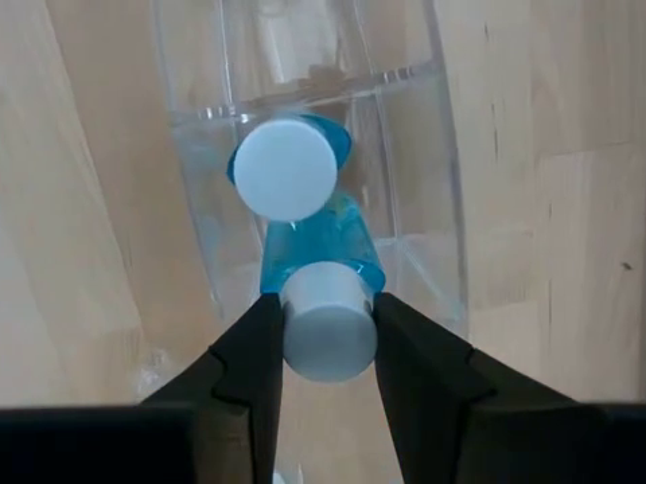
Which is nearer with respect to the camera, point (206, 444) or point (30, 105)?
point (206, 444)

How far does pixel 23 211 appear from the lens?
186 mm

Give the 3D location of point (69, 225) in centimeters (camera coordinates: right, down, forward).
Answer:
(-11.5, -0.8, 18.9)

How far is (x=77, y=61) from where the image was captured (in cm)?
17.0

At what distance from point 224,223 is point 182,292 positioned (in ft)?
0.130

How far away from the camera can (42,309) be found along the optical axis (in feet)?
0.656

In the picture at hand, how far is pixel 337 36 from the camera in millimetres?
174

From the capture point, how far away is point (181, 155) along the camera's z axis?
0.183 m

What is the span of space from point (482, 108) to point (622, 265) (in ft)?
0.325

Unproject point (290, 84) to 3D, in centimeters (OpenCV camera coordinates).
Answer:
(-1.4, -6.5, 17.8)

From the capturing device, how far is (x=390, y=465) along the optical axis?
236 mm

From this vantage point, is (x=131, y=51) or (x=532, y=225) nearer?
(x=131, y=51)

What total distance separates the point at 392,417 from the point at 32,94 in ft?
0.611

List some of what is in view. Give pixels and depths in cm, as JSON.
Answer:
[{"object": "holder", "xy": [400, 160], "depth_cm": 18.9}, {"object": "white cap", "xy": [285, 170], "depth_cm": 9.4}]

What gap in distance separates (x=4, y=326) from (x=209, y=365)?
19.4 cm

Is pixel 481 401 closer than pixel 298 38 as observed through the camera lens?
Yes

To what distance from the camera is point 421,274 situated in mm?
205

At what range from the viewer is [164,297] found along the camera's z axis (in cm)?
20.2
